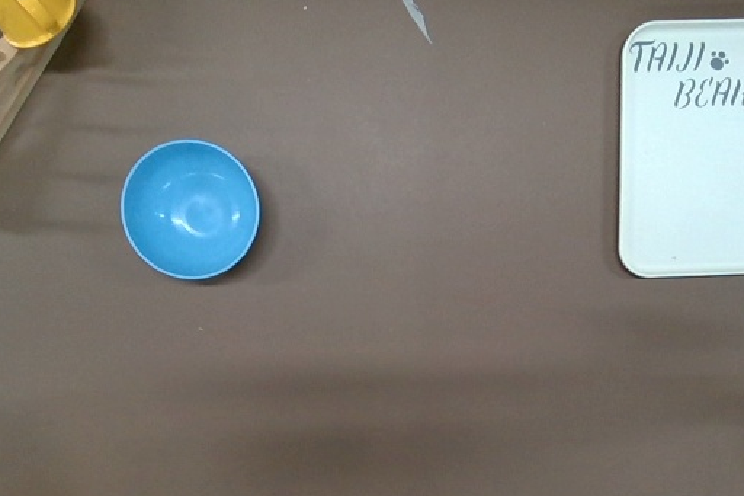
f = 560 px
For the blue bowl seen at (191, 208), the width is 133mm.
The vector from the blue bowl seen at (191, 208) to the white plate seen at (727, 99) has a length of 577mm.
In camera coordinates, the blue bowl seen at (191, 208) has a depth of 580mm.
